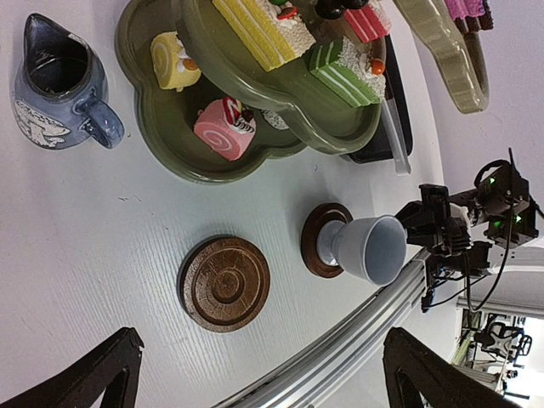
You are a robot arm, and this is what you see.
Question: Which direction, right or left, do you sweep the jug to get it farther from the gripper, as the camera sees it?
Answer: Left

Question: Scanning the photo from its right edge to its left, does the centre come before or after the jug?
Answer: Before

